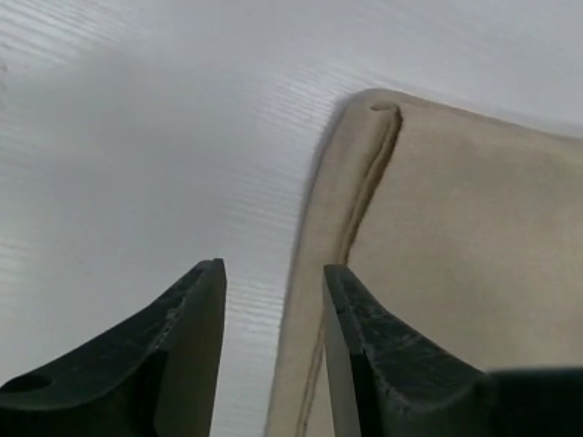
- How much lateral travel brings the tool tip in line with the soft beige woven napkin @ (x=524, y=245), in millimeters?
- right by 139mm
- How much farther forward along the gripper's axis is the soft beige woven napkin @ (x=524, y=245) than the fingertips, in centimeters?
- 11.1cm
